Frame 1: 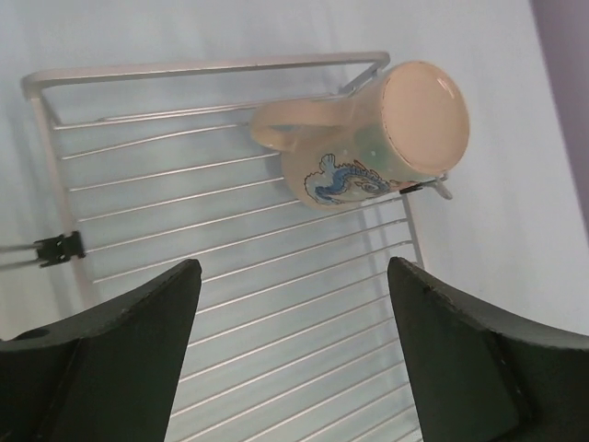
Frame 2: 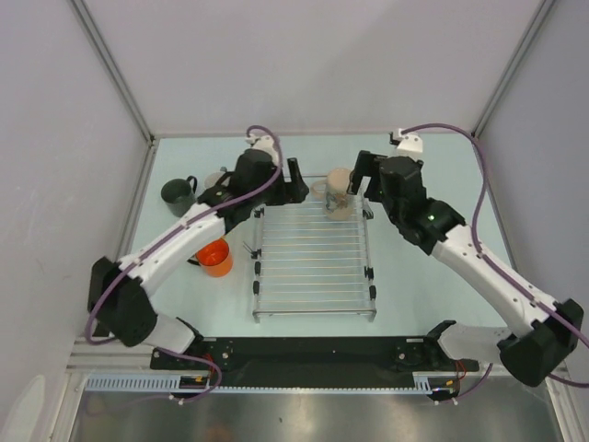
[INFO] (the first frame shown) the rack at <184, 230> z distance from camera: 34 centimetres
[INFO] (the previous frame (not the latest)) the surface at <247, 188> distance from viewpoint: 37 centimetres
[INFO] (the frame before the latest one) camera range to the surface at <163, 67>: 25 centimetres
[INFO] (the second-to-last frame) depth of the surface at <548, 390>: 6 centimetres
